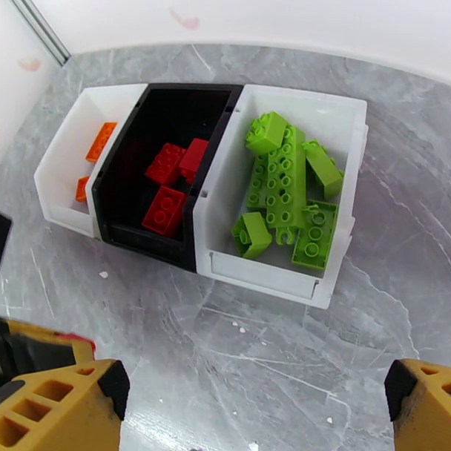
If only the lime green brick seen at (315, 238) can move, must it move right to line up with the gripper? Reply YES or NO.
NO
Is the lime green lego seen at (265, 133) inside the sphere of radius 10 centimeters centered on the gripper fingertips? Reply YES or NO.
NO
